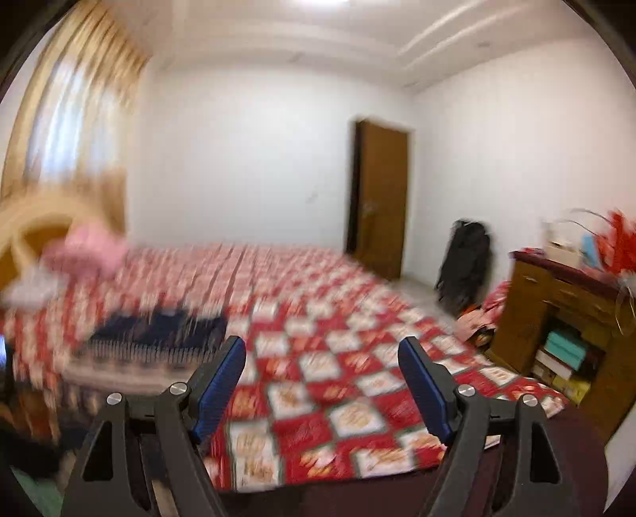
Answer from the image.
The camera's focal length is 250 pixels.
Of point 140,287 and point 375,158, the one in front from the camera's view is point 140,287.
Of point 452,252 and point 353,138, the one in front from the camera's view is point 452,252.
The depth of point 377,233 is 2.86 m.
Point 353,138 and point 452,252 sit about 1.76 m from each other.
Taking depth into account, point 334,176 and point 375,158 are 0.54 m apart.
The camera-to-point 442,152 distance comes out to 2.37 m.
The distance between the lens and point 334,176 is 2.73 m.
